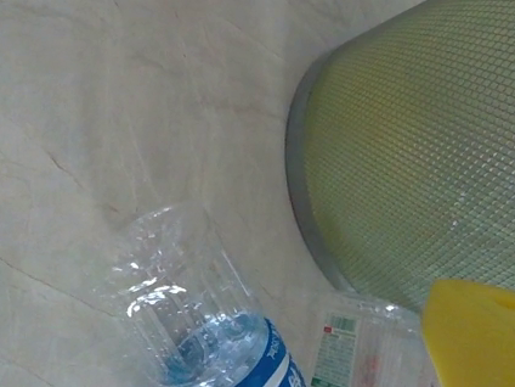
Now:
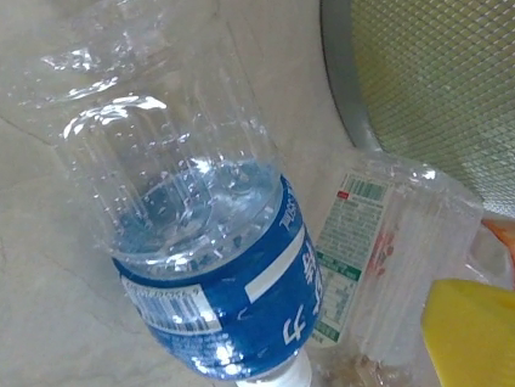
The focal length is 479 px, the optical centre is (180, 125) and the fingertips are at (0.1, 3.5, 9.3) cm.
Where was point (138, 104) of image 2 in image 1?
[169, 290]
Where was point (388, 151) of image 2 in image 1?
[358, 290]
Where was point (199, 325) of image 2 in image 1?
out of view
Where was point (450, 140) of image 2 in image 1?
[392, 279]
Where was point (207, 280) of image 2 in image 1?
out of view
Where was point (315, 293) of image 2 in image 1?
out of view
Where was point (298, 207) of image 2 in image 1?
[281, 342]
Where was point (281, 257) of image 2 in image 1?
[271, 379]
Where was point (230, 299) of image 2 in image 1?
out of view
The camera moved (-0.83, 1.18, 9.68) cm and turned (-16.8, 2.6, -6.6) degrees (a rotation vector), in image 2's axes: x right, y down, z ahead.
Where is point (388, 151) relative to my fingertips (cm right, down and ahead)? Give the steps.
Match in image 1: (358, 290)
Lens distortion: small
With the camera's turn undone = (358, 290) rotated by (16.8, -2.6, 6.6) degrees = (313, 159)
Parallax in x = 313 - 388 = -75 px
Pixels from centre = 313 - 180 = 133 px
Depth = (focal length · move right - pixels from centre · move ahead) / parallax = (479 · (-0.83) - 133 · 9.68) / (-75) = (-397.57 - 1287.44) / (-75) = -1685.01 / (-75) = 22.5 cm
Right of the camera = (x - centre x) · depth / focal length = (388 - 180) · 22.5 / 479 = 9.8 cm
Down from the camera = (y - centre y) · depth / focal length = (151 - 125) · 22.5 / 479 = 1.2 cm
Offset = (right, down, depth) - fingertips = (9.8, 1.2, 22.5) - (0.1, 3.5, 9.3) = (9.7, -2.3, 13.2) cm
Between the fingers? no
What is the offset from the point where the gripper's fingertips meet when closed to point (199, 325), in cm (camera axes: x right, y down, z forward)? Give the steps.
Match in image 1: out of view, so can't triangulate
Estimated depth ≈ 13.9 cm
Right of the camera = (x - centre x) · depth / focal length = (199 - 180) · 13.9 / 479 = 0.6 cm
Down from the camera = (y - centre y) · depth / focal length = (325 - 125) · 13.9 / 479 = 5.8 cm
Offset = (right, down, depth) - fingertips = (0.6, 5.8, 13.9) - (0.1, 3.5, 9.3) = (0.5, 2.3, 4.6) cm
Between the fingers? no
